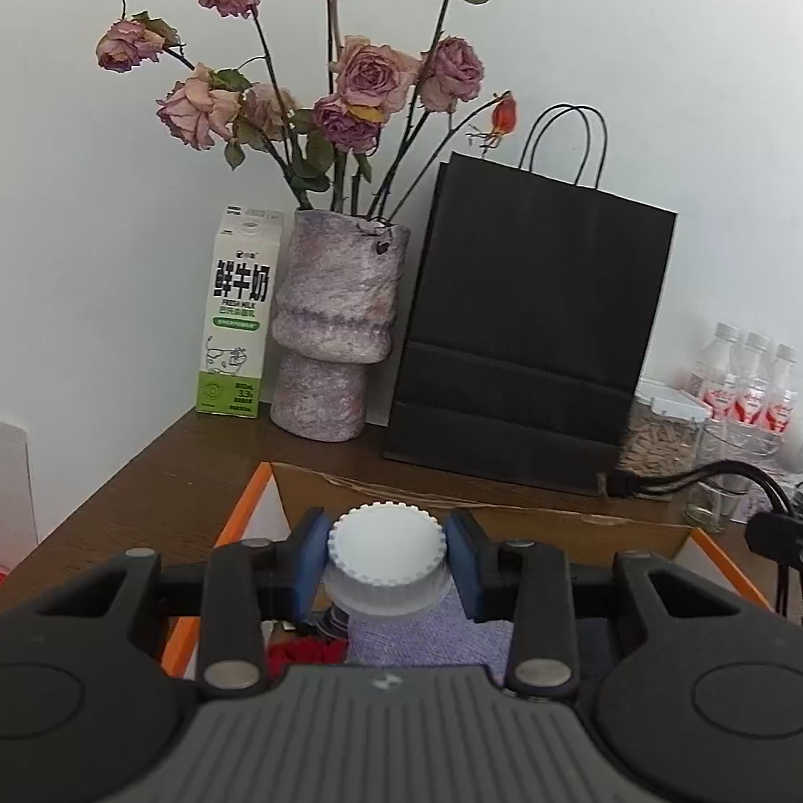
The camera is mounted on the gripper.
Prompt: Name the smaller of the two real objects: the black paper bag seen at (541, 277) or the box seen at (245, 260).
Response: the box

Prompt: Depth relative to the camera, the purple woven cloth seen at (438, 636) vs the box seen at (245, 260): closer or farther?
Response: closer

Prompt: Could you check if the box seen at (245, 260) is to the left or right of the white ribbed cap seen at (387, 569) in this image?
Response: left

